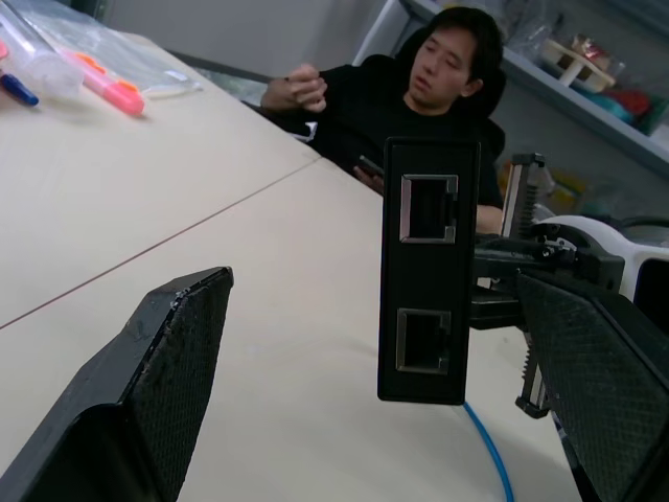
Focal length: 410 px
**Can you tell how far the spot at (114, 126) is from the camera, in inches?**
About 15 inches

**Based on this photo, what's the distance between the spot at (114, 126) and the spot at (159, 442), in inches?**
About 16 inches

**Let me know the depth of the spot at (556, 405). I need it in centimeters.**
About 8 centimeters

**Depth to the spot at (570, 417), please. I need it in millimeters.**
About 76 millimeters

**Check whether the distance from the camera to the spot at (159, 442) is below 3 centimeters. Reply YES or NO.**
NO

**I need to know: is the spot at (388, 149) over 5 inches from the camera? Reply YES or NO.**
NO

